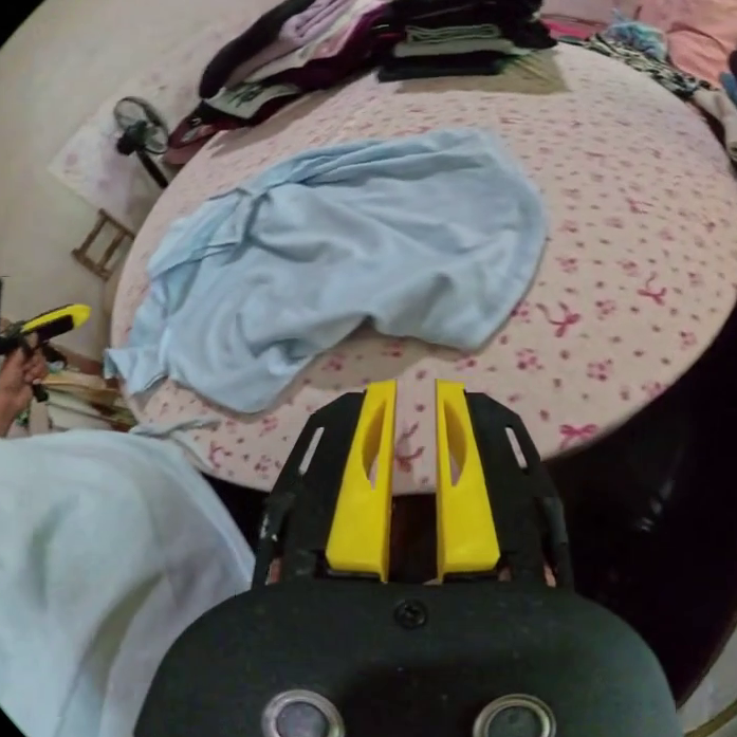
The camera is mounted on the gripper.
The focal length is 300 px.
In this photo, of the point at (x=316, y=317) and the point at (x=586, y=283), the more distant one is the point at (x=316, y=317).
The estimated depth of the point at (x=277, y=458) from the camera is 25 cm.
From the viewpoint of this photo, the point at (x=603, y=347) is 18 cm away.
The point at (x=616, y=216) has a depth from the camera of 20 cm.
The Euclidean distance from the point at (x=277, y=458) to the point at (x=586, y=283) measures 30 cm.
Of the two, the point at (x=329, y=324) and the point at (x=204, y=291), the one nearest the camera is the point at (x=329, y=324).
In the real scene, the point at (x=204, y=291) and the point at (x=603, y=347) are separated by 46 cm, point to point.
